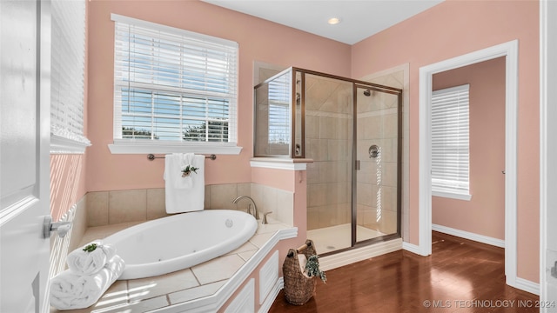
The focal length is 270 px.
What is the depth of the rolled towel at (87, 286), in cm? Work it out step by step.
Edges: (50, 290), (123, 269)
Real span ≈ 31.4 cm
Apparent span = √((123 − 50)² + (290 − 269)²) = 76 px
Distance = focal length × real span / apparent span = 270 × 31.4 / 76 = 111.6 cm
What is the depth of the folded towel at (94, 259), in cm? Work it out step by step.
Edges: (68, 268), (112, 247)
Real span ≈ 21.3 cm
Apparent span = √((112 − 68)² + (268 − 247)²) = 49 px
Distance = focal length × real span / apparent span = 270 × 21.3 / 49 = 117.4 cm
